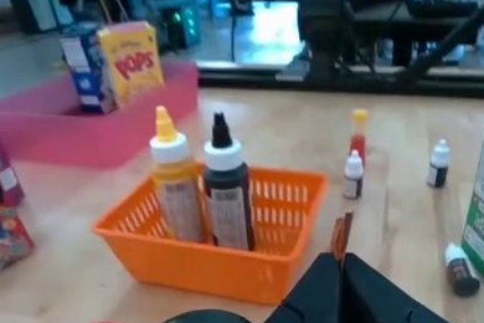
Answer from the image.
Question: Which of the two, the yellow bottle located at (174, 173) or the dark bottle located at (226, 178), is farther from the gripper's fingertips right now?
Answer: the yellow bottle

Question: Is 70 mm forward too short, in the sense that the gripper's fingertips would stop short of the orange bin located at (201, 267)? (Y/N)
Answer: Y

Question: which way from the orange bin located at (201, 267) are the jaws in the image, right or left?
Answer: right

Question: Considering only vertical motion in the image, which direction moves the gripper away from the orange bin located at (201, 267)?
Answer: up

